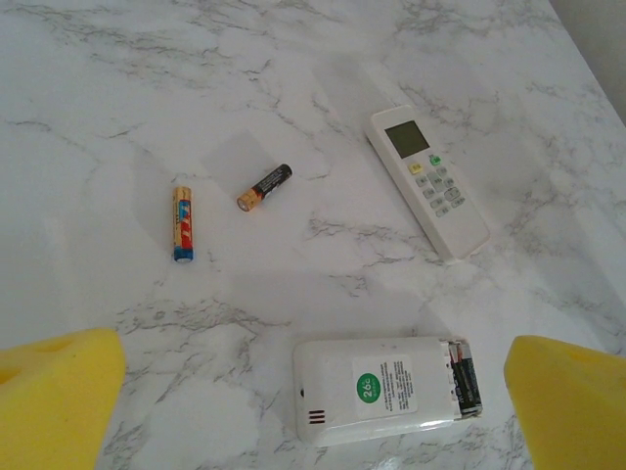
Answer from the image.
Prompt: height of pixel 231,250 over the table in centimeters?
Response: ~0.0 centimetres

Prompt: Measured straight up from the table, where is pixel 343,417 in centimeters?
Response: ~1.9 centimetres

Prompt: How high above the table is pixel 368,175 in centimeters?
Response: ~0.0 centimetres

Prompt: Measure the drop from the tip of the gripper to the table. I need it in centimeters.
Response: ~12.2 centimetres

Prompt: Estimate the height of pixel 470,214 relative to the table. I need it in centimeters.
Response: ~1.7 centimetres

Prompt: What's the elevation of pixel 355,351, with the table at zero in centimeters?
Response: ~1.7 centimetres

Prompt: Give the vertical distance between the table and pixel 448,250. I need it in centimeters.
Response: ~1.5 centimetres

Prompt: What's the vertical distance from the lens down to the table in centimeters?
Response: ~21.2 centimetres

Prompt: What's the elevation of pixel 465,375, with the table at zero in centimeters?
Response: ~1.6 centimetres

